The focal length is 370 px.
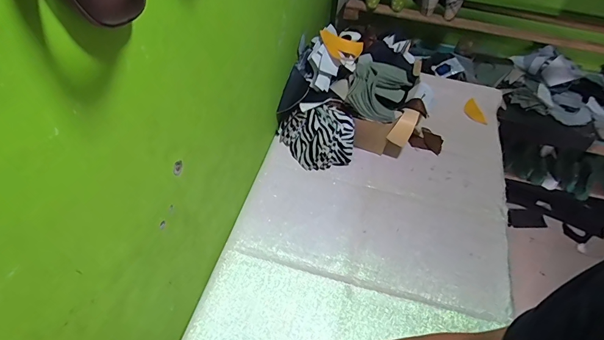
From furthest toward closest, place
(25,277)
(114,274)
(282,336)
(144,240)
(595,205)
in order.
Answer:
(595,205), (282,336), (144,240), (114,274), (25,277)

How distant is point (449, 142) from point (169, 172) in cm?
79.0

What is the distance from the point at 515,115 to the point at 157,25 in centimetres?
123.0

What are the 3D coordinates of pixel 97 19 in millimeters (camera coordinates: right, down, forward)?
(-148, -109, 267)

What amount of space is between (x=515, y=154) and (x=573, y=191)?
290mm

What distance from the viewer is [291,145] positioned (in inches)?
38.53

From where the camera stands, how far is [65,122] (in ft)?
0.914

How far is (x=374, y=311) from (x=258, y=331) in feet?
0.745

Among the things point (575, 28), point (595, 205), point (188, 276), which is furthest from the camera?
point (595, 205)

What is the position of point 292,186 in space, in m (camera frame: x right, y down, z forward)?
(-0.024, 0.041, 0.923)

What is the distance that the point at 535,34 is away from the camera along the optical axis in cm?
118.4

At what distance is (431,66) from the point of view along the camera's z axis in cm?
136.1

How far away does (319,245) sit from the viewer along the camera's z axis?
2.692 ft

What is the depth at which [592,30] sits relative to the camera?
1.096 meters

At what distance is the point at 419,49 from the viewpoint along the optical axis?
4.737 ft

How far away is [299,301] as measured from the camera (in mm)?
733

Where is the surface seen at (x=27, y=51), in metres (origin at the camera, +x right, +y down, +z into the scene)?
(-0.174, -0.075, 0.233)

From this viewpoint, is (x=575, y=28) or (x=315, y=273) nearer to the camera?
(x=315, y=273)

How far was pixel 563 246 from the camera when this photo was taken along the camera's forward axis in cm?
170.7

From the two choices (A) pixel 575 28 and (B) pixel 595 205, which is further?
(B) pixel 595 205

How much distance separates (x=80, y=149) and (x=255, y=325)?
512 mm

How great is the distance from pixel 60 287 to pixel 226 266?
1.489 ft

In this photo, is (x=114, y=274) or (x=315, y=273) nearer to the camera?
(x=114, y=274)
